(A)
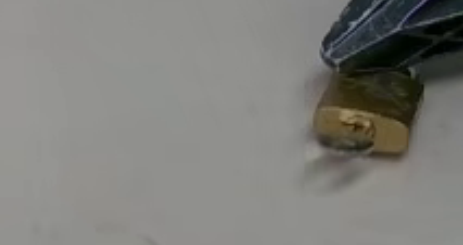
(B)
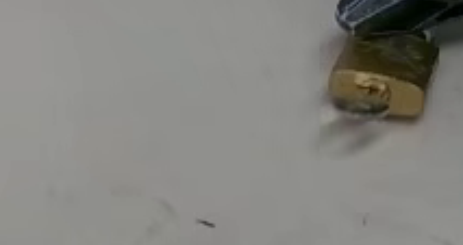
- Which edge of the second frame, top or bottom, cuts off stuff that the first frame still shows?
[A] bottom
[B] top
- [B]
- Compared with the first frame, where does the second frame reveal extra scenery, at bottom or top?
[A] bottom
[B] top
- [A]
